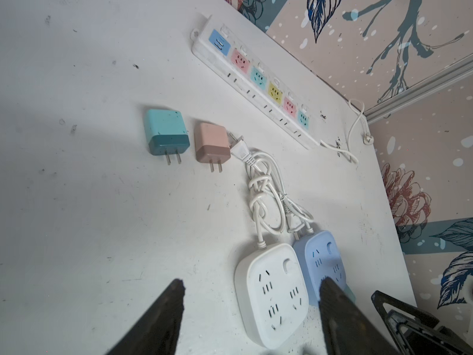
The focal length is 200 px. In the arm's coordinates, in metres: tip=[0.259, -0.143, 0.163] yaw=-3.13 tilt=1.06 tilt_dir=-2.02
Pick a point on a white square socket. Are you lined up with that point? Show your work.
White square socket: at (270, 295)
Going straight down, the gripper lands at: (154, 280)
Offset right in the image ≈ 0.130 m
Offset up in the image ≈ -0.019 m
Image right, in the arm's axes = (cos(yaw), sin(yaw)) = (cos(-3.13), sin(-3.13)) = (-1.000, -0.012)
Image up, in the arm's axes = (-sin(yaw), cos(yaw)) = (0.012, -1.000)
Move = offset right · image right + offset up · image up = 0.130 · (-1.000, -0.012) + (-0.019) · (0.012, -1.000) = (-0.130, 0.017) m
New position = tip + move = (0.259, -0.143) + (-0.130, 0.017) = (0.129, -0.126) m
Distance to move = √((-0.130)² + 0.017²) = 0.131 m
Lined up (within 0.02 m)? 0.131 ≥ 0.02, so no
